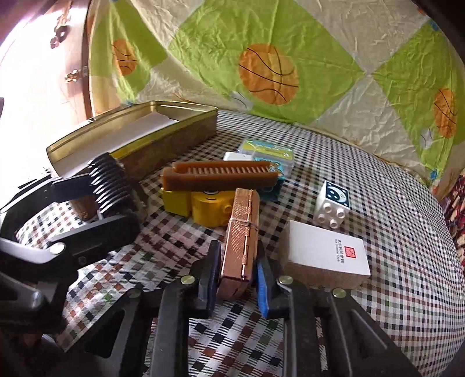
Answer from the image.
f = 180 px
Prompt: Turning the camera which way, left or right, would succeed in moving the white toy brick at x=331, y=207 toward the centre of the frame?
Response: Right.

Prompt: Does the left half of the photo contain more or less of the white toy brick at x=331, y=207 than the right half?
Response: Less.

